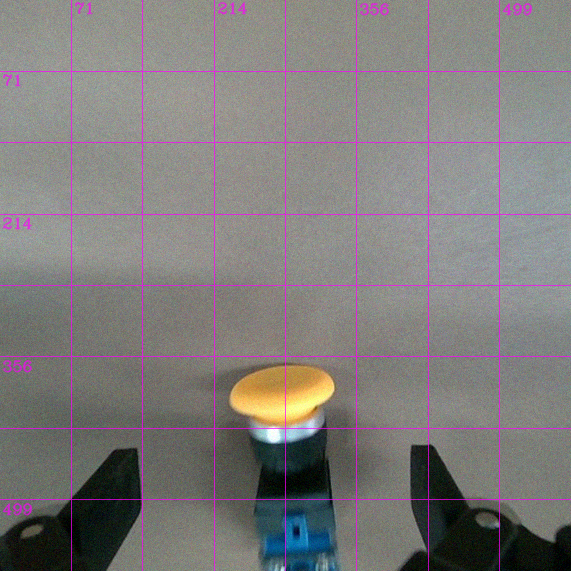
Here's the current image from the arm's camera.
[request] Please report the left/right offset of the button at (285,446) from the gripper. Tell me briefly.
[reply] 0.3 cm to the right or so.
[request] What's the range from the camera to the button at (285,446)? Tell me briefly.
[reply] The depth is 16.5 cm.
